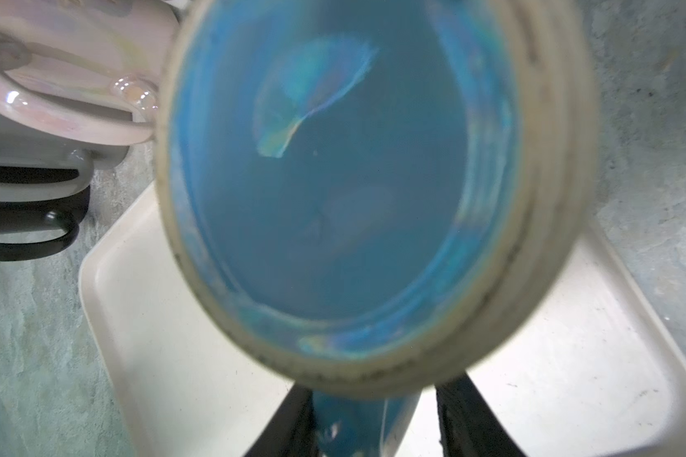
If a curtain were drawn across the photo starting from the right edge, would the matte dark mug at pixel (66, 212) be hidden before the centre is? no
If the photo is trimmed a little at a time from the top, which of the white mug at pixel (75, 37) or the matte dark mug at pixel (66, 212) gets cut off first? the white mug
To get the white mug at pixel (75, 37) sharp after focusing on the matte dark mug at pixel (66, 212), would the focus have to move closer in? yes
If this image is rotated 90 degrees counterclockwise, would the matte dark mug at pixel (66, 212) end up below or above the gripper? below
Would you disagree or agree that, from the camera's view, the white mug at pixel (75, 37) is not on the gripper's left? disagree
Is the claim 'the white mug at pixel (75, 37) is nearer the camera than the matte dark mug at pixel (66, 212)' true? yes
